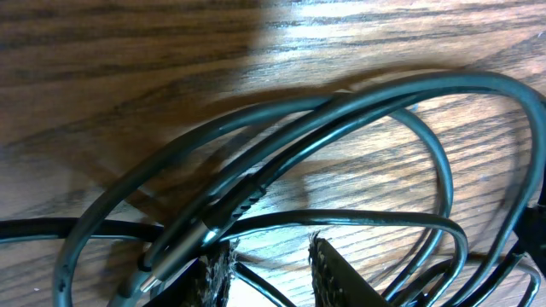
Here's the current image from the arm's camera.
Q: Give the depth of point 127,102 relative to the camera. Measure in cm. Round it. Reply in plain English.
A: From the viewpoint of this photo, point 127,102 is 6 cm away.
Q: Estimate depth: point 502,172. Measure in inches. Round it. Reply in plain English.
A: The distance from the camera to point 502,172 is 4 in.
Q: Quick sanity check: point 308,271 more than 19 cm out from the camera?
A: no
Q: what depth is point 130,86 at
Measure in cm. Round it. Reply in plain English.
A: Looking through the camera, point 130,86 is about 6 cm away.
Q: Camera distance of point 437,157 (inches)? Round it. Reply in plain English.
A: Looking through the camera, point 437,157 is about 4 in away.
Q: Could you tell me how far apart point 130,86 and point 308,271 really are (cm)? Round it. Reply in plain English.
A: distance from point 130,86 to point 308,271 is roughly 10 cm
